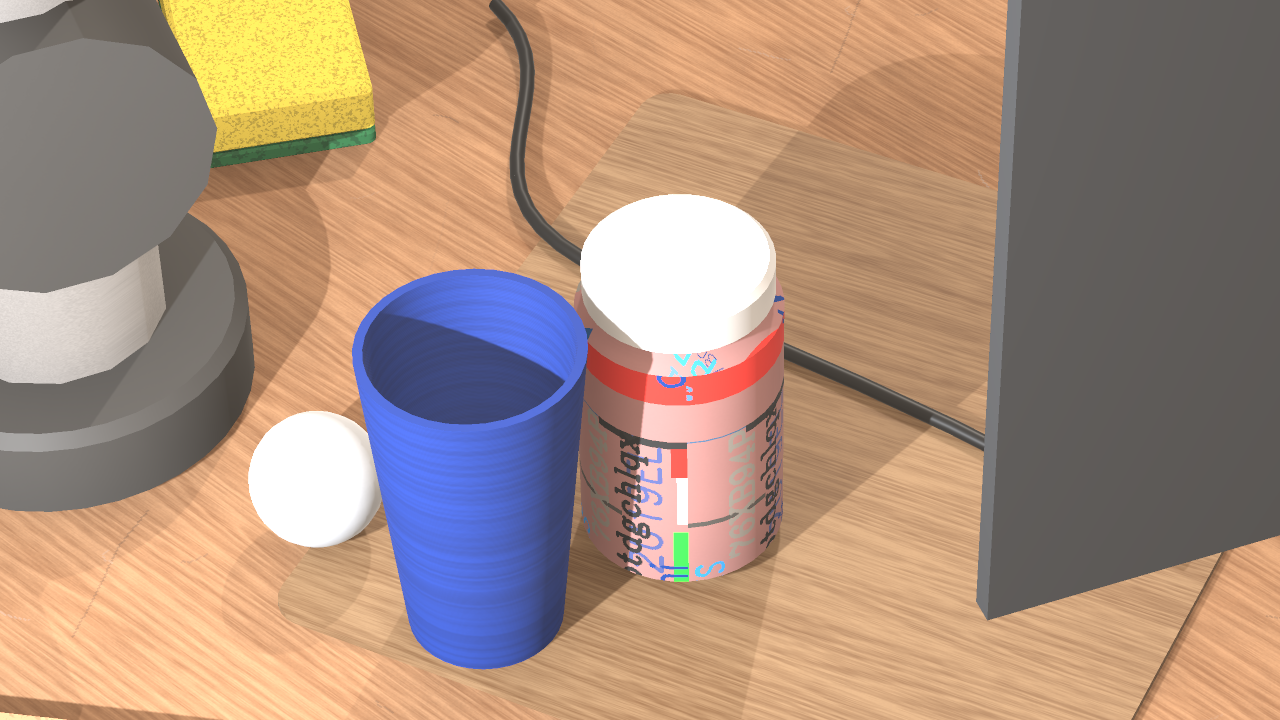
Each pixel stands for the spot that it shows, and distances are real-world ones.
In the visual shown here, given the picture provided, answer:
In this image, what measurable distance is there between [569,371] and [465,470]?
0.167 ft

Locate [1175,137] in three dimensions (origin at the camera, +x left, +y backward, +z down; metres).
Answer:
(-0.141, -1.139, -0.059)

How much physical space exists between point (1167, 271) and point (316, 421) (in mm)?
303

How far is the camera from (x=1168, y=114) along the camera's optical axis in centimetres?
113.2

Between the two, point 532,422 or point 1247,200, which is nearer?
point 1247,200

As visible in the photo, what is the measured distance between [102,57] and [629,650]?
24.3 centimetres

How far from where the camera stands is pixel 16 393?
1374 millimetres

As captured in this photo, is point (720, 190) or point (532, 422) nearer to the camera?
point (532, 422)

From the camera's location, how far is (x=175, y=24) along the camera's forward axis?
1.520 meters

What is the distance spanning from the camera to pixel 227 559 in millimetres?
1368

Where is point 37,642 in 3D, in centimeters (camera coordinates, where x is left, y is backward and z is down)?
(18.7, -134.4, 8.8)

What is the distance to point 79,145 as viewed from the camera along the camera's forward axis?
1294 millimetres

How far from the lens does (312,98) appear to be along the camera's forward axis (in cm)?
149.2

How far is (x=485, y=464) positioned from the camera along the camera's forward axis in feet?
4.117

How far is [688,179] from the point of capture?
1491 millimetres

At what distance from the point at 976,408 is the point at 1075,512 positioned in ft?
0.601

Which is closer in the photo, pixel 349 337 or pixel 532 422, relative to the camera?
pixel 532 422
